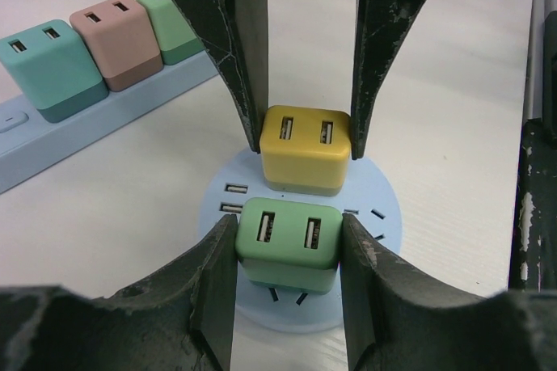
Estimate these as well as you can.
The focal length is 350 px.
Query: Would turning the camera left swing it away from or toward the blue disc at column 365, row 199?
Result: away from
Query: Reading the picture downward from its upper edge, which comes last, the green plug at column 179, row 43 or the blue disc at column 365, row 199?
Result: the blue disc
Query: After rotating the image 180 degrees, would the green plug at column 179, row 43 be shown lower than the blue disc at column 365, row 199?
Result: yes
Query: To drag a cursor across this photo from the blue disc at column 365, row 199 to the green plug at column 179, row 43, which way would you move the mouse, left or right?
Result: left
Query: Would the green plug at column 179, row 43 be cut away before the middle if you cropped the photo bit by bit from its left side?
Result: yes
